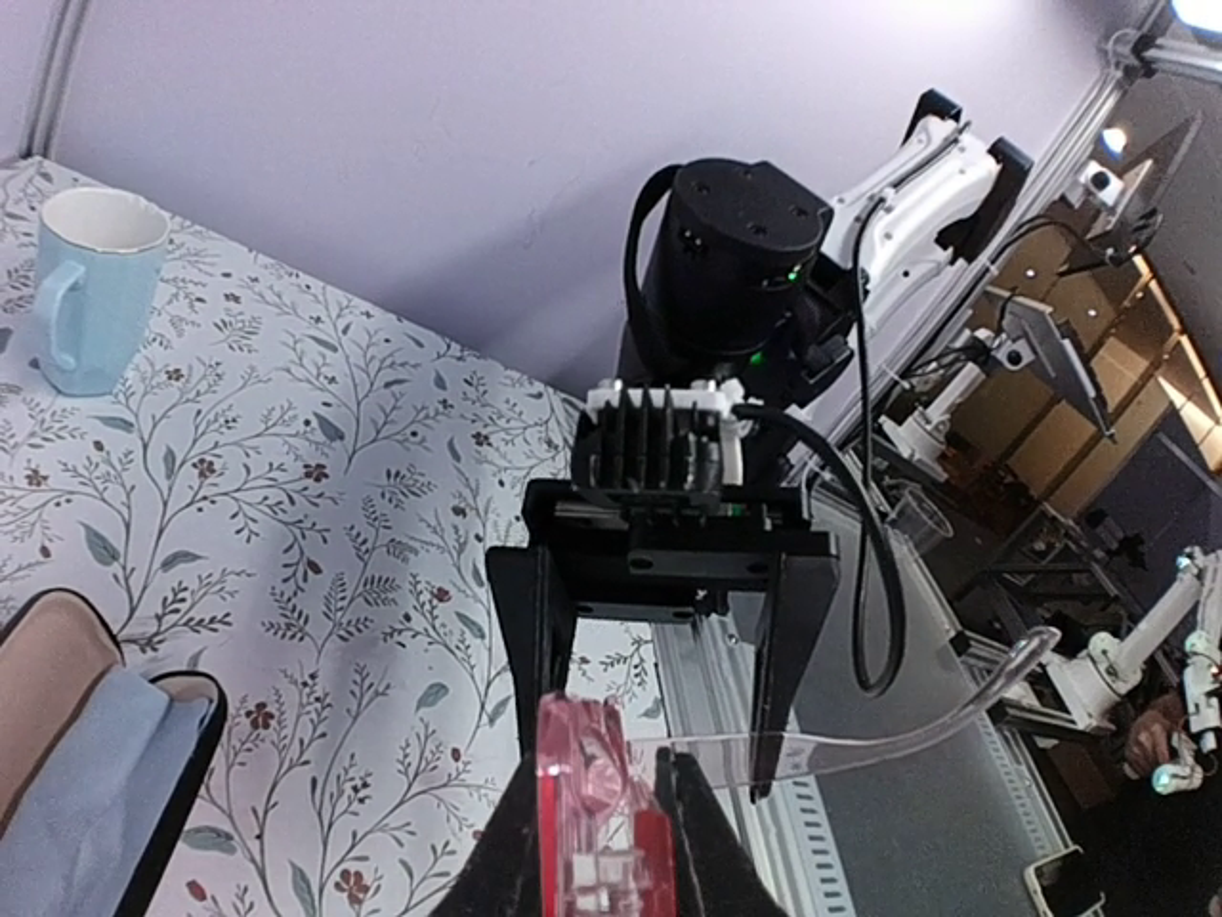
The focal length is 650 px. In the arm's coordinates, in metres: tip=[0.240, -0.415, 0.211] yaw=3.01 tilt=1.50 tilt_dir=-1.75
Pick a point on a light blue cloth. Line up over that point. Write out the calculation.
Light blue cloth: pixel (90, 812)
Where the gripper would land: below the picture
Offset right in the picture ≈ -0.108 m
Offset up in the picture ≈ 0.015 m
Picture right, in the arm's axes = (cos(yaw), sin(yaw)) = (cos(3.01), sin(3.01)) = (-0.991, 0.131)
Picture up, in the arm's axes = (-sin(yaw), cos(yaw)) = (-0.131, -0.991)
Move = offset right · picture right + offset up · picture up = -0.108 · (-0.991, 0.131) + 0.015 · (-0.131, -0.991) = (0.105, -0.029) m
Goal = tip + move = (0.240, -0.415) + (0.105, -0.029) = (0.345, -0.444) m
Distance to move = √(0.105² + (-0.029)²) = 0.109 m
Lined up before the move (within 0.02 m)? 0.109 ≥ 0.02, so no
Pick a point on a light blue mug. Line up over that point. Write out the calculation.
Light blue mug: pixel (117, 266)
Where the gripper would land: below the picture
Offset right in the picture ≈ -0.242 m
Offset up in the picture ≈ 0.223 m
Picture right, in the arm's axes = (cos(yaw), sin(yaw)) = (cos(3.01), sin(3.01)) = (-0.991, 0.131)
Picture up, in the arm's axes = (-sin(yaw), cos(yaw)) = (-0.131, -0.991)
Move = offset right · picture right + offset up · picture up = -0.242 · (-0.991, 0.131) + 0.223 · (-0.131, -0.991) = (0.211, -0.253) m
Goal = tip + move = (0.240, -0.415) + (0.211, -0.253) = (0.451, -0.668) m
Distance to move = √(0.211² + (-0.253)²) = 0.329 m
Lined up before the move (within 0.02 m)? 0.329 ≥ 0.02, so no
